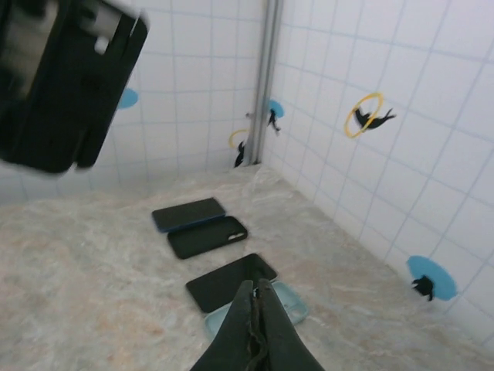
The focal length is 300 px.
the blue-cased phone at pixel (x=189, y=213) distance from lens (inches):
25.0
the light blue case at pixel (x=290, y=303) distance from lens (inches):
18.7
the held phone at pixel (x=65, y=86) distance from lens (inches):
3.9
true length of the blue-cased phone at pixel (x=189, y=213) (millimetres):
145
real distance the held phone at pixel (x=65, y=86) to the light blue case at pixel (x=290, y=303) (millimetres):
451
